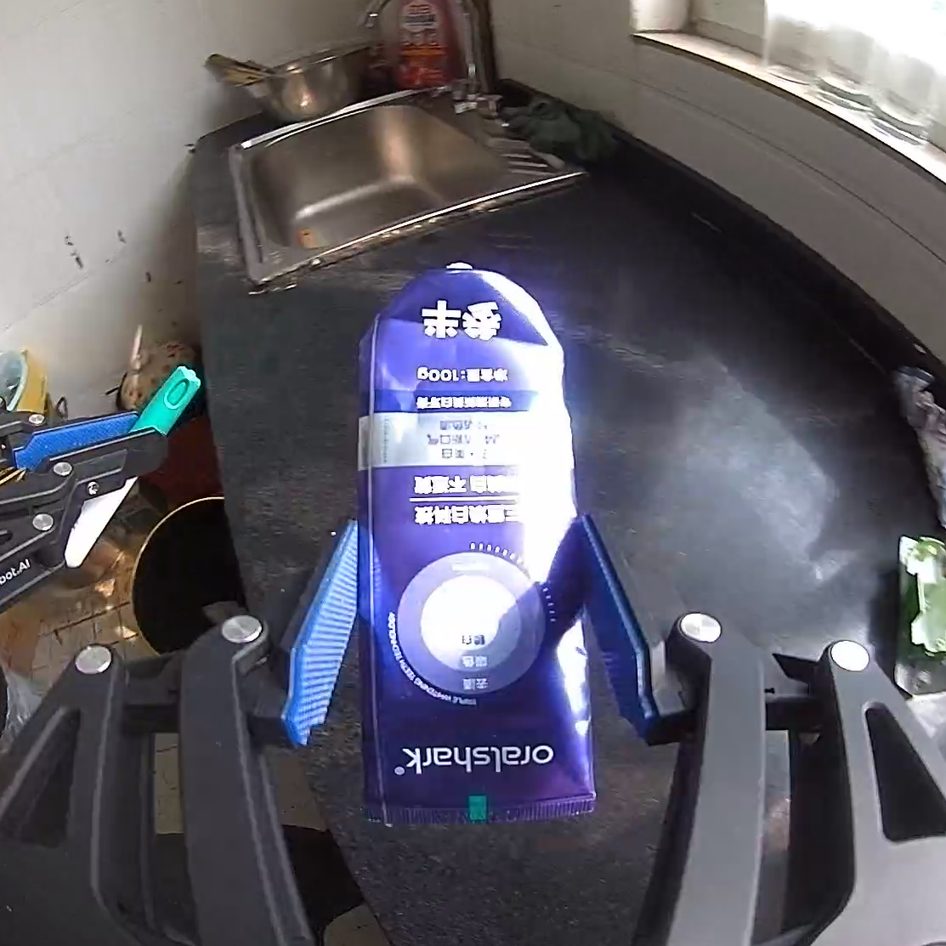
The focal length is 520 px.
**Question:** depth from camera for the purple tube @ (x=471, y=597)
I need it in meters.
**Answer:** roughly 0.108 m

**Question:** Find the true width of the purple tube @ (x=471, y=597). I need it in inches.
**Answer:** roughly 1.8 in

